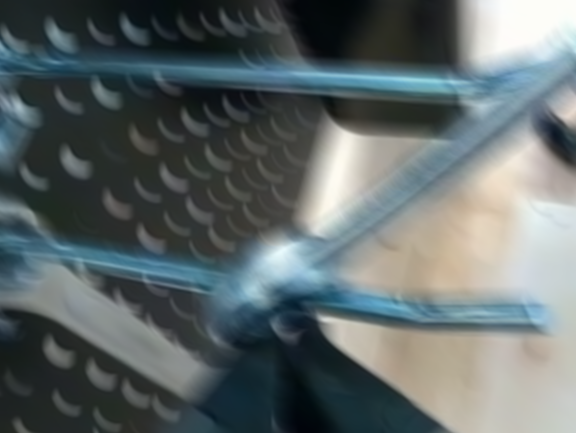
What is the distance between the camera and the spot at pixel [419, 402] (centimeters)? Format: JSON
{"result_cm": 33.3}
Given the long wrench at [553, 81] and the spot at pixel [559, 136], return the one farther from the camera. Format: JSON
{"result": "spot at pixel [559, 136]"}
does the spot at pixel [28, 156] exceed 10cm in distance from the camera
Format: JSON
{"result": true}
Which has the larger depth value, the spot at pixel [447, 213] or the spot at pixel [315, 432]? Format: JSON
{"result": "spot at pixel [447, 213]"}
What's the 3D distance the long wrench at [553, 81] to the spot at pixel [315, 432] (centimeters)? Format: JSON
{"result_cm": 6.3}
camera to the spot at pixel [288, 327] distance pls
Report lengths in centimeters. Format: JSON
{"result_cm": 10.2}
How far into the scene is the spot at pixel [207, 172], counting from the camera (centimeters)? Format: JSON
{"result_cm": 28.7}
